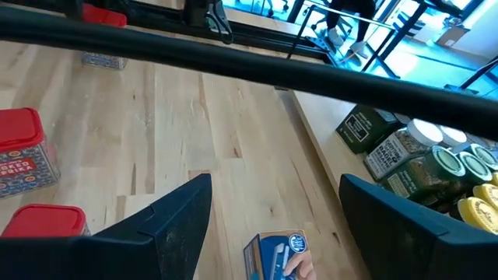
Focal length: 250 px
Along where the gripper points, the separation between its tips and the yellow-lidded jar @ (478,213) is 5 inches.
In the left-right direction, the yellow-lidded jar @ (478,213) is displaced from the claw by 9 inches to the right.
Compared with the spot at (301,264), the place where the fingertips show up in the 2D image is higher.
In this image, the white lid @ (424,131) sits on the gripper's right.
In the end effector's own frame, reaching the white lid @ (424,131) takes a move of 8 inches to the right, 2 inches down and 9 inches forward.
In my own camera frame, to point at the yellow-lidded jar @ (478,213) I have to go down.
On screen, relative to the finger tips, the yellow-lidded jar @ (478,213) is lower.
